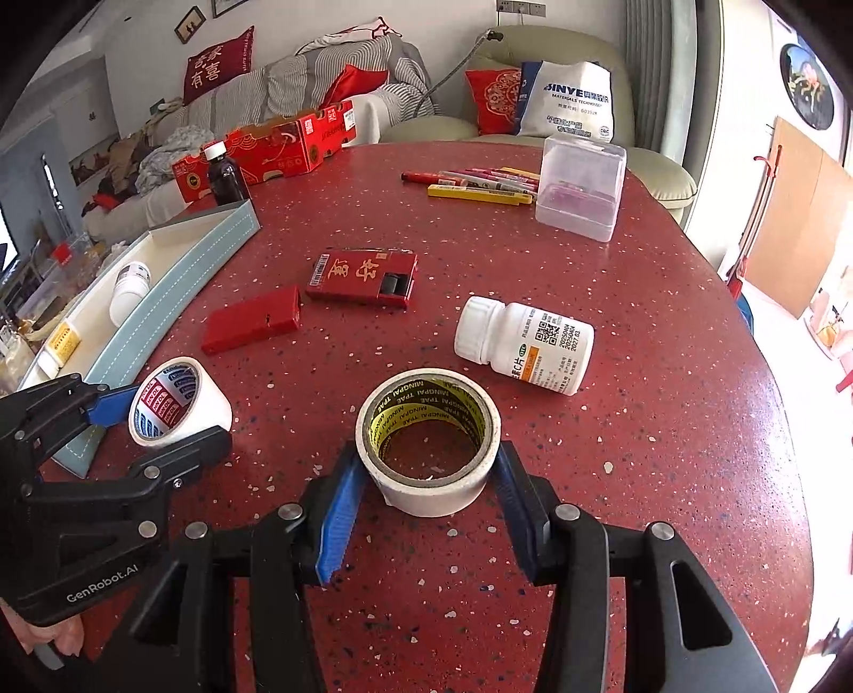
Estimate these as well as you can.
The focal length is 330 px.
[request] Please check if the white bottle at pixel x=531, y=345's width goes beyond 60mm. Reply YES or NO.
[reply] NO.
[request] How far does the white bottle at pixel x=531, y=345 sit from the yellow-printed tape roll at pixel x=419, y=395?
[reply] 49mm.
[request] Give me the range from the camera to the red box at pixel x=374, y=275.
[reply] 186mm.
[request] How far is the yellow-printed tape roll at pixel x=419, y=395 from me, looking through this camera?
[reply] 123mm.
